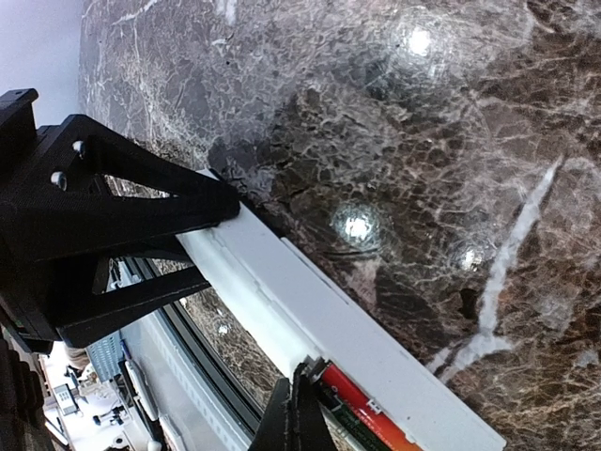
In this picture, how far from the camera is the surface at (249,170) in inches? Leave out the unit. 4.9
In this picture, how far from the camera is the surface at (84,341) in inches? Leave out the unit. 4.2
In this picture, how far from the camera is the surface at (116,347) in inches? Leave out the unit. 23.5
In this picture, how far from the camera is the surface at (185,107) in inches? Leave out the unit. 6.0
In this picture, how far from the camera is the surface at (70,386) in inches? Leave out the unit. 96.7
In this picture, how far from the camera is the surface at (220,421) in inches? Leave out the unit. 9.0
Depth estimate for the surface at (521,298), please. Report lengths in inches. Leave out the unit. 2.4
